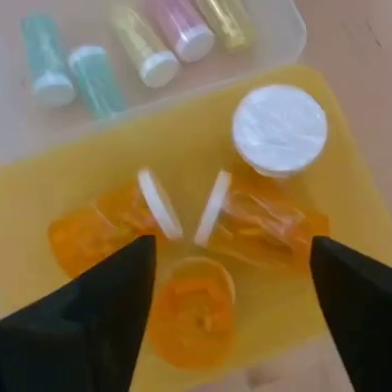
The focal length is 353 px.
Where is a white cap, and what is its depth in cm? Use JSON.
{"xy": [281, 128], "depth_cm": 17.2}
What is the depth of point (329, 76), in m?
0.25
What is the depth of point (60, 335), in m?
0.05
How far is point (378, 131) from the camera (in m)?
0.24
